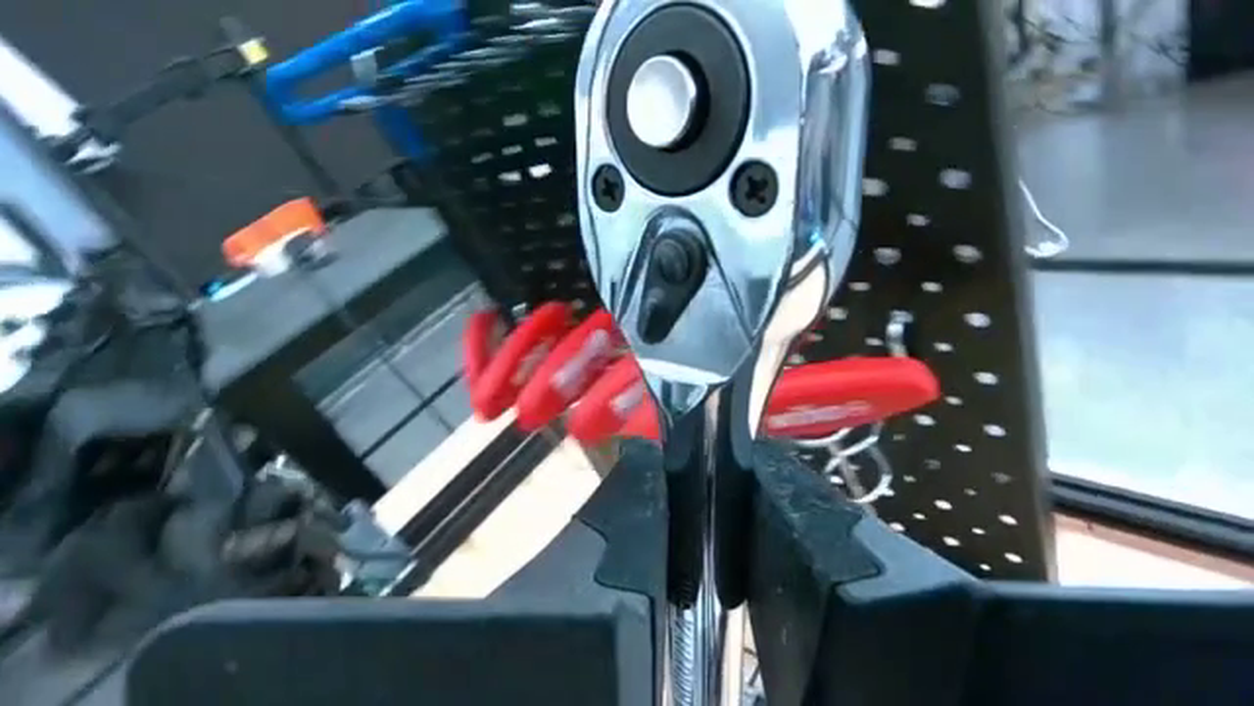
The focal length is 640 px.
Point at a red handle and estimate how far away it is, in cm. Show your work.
Location: (530, 344)
Endpoints: (477, 412), (560, 302)
Size in pixels = sqrt((560 - 477)**2 + (412 - 302)**2) = 138 px
Physical size ~ 6.6 cm
Depth = focal length * physical size / size in pixels = 640 * 6.6 / 138 = 30.6 cm
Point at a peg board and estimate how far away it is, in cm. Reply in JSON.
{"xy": [937, 267], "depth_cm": 20.0}
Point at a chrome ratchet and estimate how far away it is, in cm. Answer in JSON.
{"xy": [725, 81], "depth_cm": 8.1}
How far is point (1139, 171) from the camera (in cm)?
200.6
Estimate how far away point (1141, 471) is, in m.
1.244
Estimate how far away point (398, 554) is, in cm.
65.2
